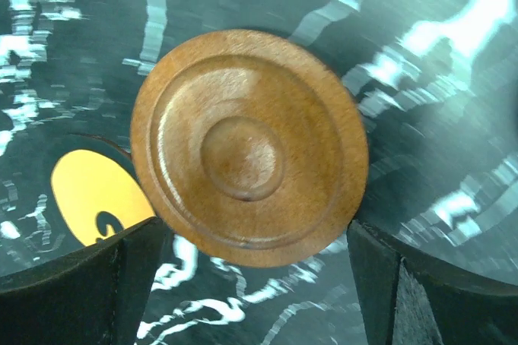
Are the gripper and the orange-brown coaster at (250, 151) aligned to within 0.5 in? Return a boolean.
False
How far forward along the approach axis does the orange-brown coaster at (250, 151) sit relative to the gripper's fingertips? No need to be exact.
0.02 m.
